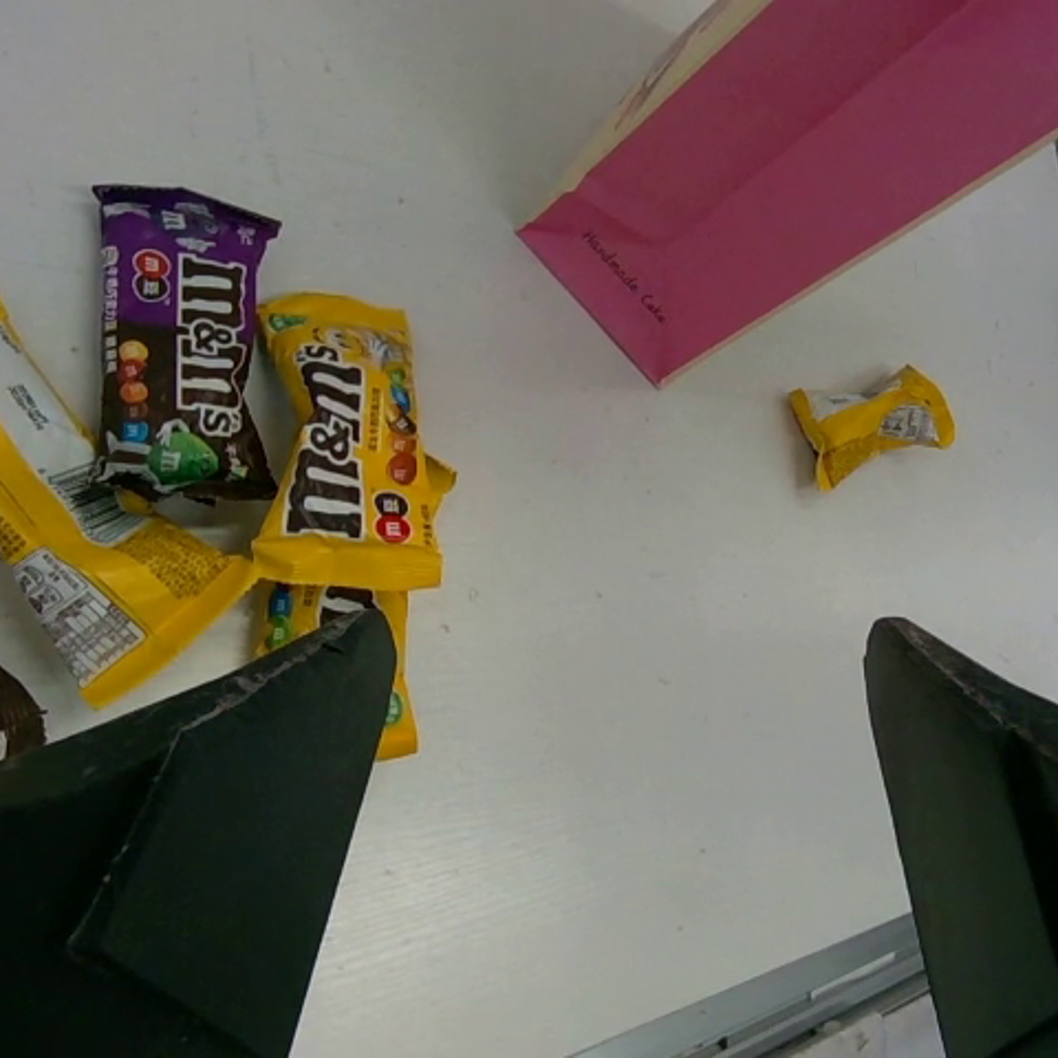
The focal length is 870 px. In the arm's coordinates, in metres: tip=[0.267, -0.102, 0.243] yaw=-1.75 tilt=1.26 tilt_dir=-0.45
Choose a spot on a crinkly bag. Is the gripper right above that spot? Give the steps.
Crinkly bag: pixel (184, 252)
Going straight down, the gripper lands at: (262, 710)
Offset right in the picture ≈ -0.053 m
Offset up in the picture ≈ 0.160 m
Picture right, in the arm's axes = (cos(yaw), sin(yaw)) = (cos(-1.75), sin(-1.75)) = (-0.178, -0.984)
Picture up, in the arm's axes = (-sin(yaw), cos(yaw)) = (0.984, -0.178)
Move = offset right × picture right + offset up × picture up = -0.053 × (-0.178, -0.984) + 0.160 × (0.984, -0.178) = (0.167, 0.024) m
New position = tip + move = (0.267, -0.102) + (0.167, 0.024) = (0.434, -0.078) m
Distance to move = √(0.167² + 0.024²) = 0.169 m
Lined up (within 0.02 m)? 0.169 ≥ 0.02, so no
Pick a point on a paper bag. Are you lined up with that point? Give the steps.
Paper bag: pixel (801, 131)
Going straight down, the gripper lands at: (262, 710)
Offset right in the picture ≈ 0.138 m
Offset up in the picture ≈ 0.227 m
Picture right, in the arm's axes = (cos(yaw), sin(yaw)) = (cos(-1.75), sin(-1.75)) = (-0.178, -0.984)
Picture up, in the arm's axes = (-sin(yaw), cos(yaw)) = (0.984, -0.178)
Move = offset right × picture right + offset up × picture up = 0.138 × (-0.178, -0.984) + 0.227 × (0.984, -0.178) = (0.199, -0.176) m
New position = tip + move = (0.267, -0.102) + (0.199, -0.176) = (0.466, -0.278) m
Distance to move = √(0.199² + (-0.176)²) = 0.266 m
Lined up (within 0.02 m)? 0.266 ≥ 0.02, so no
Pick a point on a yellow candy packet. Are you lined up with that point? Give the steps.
Yellow candy packet: pixel (851, 428)
Going straight down, the gripper lands at: (262, 710)
Offset right in the picture ≈ 0.306 m
Offset up in the picture ≈ 0.179 m
Picture right, in the arm's axes = (cos(yaw), sin(yaw)) = (cos(-1.75), sin(-1.75)) = (-0.178, -0.984)
Picture up, in the arm's axes = (-sin(yaw), cos(yaw)) = (0.984, -0.178)
Move = offset right × picture right + offset up × picture up = 0.306 × (-0.178, -0.984) + 0.179 × (0.984, -0.178) = (0.122, -0.333) m
New position = tip + move = (0.267, -0.102) + (0.122, -0.333) = (0.389, -0.435) m
Distance to move = √(0.122² + (-0.333)²) = 0.355 m
Lined up (within 0.02 m)? 0.355 ≥ 0.02, so no
